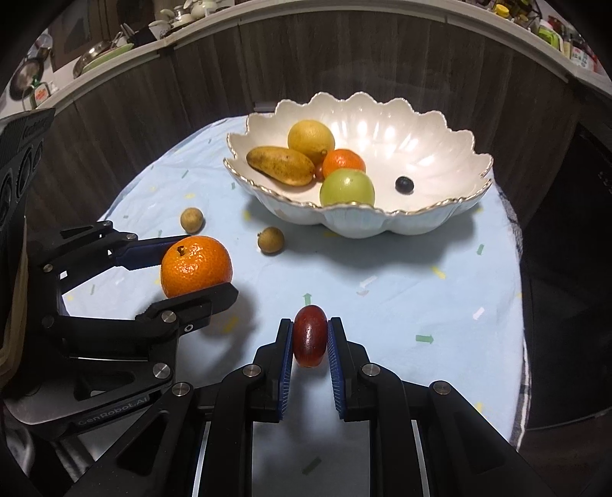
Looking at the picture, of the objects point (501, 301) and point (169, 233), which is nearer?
point (501, 301)

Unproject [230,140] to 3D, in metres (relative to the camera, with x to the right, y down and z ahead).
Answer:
(-0.083, -0.131, 0.217)

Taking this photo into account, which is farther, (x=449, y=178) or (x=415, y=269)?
(x=449, y=178)

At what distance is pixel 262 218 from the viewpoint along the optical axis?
23.4 cm

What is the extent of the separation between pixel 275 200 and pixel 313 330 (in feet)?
0.290

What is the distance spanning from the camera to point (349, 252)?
199mm

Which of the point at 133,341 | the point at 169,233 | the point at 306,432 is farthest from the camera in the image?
the point at 169,233

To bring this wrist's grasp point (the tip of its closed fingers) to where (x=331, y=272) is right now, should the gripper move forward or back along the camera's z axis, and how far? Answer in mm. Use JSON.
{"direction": "forward", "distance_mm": 60}

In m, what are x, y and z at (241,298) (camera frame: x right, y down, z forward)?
(-0.054, 0.028, 0.182)

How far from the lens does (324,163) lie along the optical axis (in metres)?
0.224

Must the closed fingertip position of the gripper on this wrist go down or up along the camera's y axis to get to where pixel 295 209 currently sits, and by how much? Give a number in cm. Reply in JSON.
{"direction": "up", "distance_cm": 7.4}

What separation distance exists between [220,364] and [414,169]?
29.5 cm

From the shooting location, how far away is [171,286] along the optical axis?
0.116 metres

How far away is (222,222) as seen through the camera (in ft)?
0.773

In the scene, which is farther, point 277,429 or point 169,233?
point 169,233

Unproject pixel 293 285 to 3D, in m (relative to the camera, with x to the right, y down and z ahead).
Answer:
(-0.012, 0.017, 0.186)

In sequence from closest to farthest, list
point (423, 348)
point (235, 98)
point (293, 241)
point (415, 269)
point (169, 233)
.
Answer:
point (423, 348), point (415, 269), point (293, 241), point (169, 233), point (235, 98)

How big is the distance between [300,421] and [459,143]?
32.2 centimetres

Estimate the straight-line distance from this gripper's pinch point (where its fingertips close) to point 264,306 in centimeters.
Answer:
5.9

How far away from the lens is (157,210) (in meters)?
0.259

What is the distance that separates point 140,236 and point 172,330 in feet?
0.714

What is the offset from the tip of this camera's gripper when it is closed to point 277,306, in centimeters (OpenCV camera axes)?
(-2.5, -0.4, 4.6)

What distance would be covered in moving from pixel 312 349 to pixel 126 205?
0.356 meters

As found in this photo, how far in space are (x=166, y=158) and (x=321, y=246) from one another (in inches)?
13.74

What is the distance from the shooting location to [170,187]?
0.286 meters

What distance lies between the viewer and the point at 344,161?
21.2 cm

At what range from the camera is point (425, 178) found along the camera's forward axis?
0.804 ft
